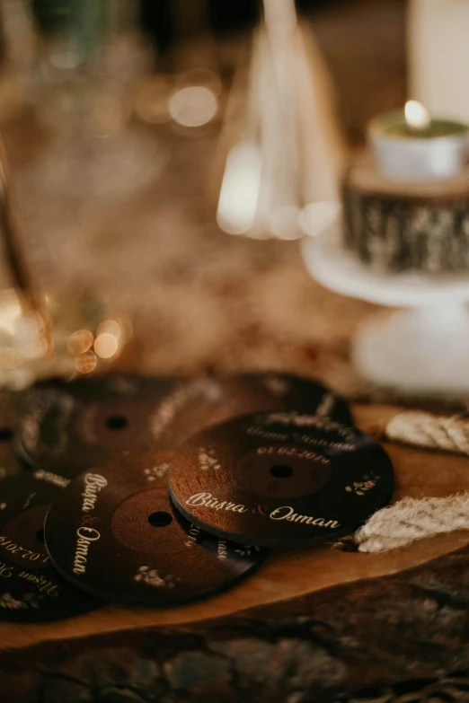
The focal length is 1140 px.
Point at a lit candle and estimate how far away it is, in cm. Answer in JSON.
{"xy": [417, 144], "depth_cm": 42.4}
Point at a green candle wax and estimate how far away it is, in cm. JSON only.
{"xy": [410, 132], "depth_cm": 44.1}
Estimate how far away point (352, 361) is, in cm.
48.9
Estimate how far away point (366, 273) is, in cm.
44.0
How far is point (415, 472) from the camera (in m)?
0.377
